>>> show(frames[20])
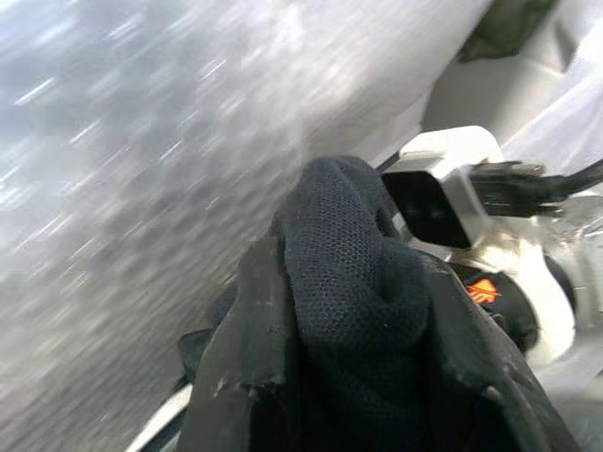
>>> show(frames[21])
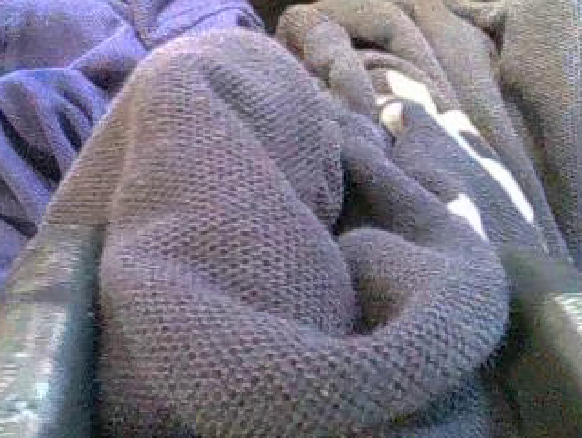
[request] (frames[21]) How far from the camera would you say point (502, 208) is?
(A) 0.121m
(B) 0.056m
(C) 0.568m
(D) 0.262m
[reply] A
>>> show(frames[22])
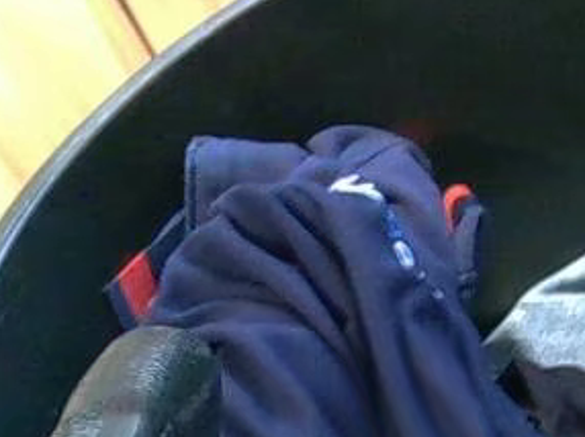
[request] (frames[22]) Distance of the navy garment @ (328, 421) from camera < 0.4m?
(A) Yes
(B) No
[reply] A
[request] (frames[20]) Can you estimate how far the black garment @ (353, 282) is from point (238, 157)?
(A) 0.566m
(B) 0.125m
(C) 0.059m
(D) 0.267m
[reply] C
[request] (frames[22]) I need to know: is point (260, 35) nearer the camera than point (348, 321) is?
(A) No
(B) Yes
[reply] A
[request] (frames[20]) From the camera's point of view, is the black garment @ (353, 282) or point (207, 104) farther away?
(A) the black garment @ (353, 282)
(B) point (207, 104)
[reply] B
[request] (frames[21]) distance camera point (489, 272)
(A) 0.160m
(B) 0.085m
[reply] B
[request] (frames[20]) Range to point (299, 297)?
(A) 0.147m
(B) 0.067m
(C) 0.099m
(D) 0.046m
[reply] B
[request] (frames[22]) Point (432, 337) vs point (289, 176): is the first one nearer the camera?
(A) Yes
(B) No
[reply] A
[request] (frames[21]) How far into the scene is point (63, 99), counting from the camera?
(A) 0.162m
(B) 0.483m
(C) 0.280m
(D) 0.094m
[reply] A
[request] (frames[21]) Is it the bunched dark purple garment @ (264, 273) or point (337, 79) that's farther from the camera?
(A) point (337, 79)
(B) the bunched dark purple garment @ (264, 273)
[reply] A
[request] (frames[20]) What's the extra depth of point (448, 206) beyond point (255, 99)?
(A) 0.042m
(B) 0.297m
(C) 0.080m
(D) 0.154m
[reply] A
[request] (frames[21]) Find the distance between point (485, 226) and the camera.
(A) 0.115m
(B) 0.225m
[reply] A
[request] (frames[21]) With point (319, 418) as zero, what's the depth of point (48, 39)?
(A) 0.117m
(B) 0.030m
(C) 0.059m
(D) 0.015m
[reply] A
